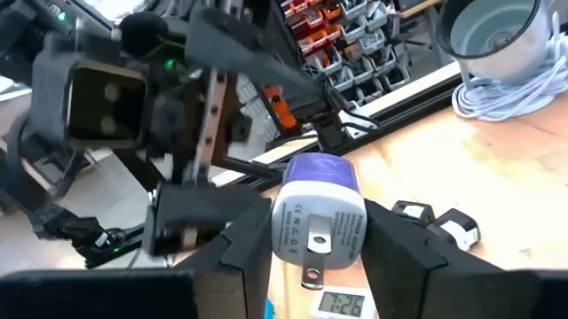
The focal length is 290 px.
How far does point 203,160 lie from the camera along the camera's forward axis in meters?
0.18

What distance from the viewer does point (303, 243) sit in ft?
0.28

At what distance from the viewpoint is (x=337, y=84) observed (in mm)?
2003

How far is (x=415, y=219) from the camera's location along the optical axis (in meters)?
0.30

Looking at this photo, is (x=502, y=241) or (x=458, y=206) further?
(x=458, y=206)

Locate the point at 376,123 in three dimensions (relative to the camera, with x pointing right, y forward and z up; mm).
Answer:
(170, 531, 69)

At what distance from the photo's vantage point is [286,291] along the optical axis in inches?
13.69

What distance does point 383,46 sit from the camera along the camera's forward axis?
6.360ft

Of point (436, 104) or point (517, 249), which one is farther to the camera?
point (436, 104)

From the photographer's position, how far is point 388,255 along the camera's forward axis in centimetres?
7.6

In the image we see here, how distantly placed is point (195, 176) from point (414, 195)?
0.30 meters

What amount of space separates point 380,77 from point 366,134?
1673 mm

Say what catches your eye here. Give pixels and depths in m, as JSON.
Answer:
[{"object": "purple-and-white plug adapter", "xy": [317, 213], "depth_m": 0.085}]

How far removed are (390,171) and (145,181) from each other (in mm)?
454

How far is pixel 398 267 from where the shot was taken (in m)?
0.07

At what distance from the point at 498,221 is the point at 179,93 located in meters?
0.32

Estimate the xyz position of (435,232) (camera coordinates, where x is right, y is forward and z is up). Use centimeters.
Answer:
(14.7, 27.8, -7.1)

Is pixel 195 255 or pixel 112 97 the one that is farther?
pixel 112 97
